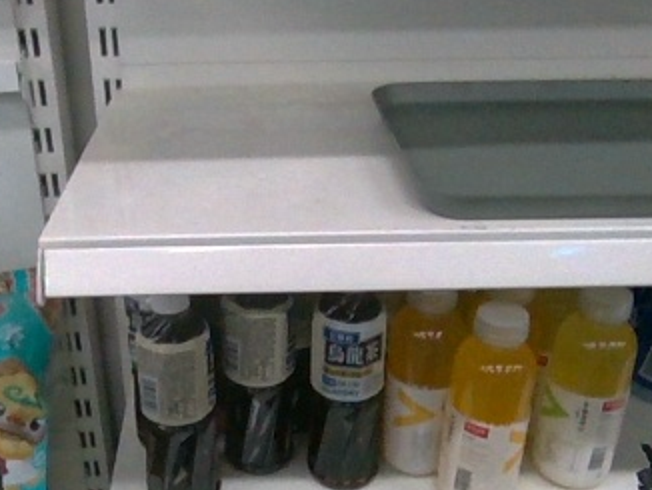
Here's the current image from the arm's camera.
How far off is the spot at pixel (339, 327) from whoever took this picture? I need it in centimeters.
63.7cm

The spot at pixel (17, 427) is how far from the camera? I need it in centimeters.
63.0cm

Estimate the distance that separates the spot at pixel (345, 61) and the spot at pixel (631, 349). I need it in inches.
14.4in

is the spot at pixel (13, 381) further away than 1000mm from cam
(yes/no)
no

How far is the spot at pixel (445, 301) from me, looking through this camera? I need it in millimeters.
667mm

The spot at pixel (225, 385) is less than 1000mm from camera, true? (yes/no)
yes

